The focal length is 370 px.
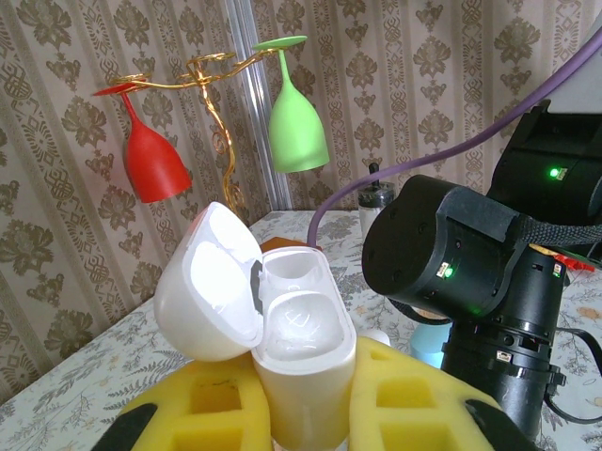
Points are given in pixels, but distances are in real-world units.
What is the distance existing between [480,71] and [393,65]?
6.35 inches

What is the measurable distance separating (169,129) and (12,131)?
25.3 centimetres

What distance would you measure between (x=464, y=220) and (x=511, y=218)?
31 millimetres

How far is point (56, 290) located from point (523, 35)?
2.733 feet

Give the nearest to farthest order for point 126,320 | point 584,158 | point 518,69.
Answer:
point 584,158, point 126,320, point 518,69

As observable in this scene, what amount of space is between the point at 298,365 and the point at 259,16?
899 mm

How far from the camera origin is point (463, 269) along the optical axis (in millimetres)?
177

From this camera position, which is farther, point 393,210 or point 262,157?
point 262,157

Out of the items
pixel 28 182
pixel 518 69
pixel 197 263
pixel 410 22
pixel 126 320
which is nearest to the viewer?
pixel 197 263

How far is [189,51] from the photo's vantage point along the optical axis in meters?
0.710

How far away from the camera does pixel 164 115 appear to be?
0.661 metres

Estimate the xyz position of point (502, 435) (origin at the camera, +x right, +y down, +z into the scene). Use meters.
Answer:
(0.029, 0.031, 0.053)

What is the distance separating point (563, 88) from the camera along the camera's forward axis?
21.6 centimetres

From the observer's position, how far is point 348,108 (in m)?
0.803

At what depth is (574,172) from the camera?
195mm

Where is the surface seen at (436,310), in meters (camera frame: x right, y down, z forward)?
(0.068, 0.043, 0.188)

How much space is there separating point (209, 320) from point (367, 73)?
0.784 meters

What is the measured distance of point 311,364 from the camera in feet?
0.214

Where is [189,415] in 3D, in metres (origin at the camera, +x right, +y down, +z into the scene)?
(-0.019, 0.031, 0.059)

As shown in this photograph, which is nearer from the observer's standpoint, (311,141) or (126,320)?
(311,141)

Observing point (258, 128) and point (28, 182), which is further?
point (258, 128)

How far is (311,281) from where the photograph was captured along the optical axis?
81 millimetres

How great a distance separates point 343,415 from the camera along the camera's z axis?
0.233ft
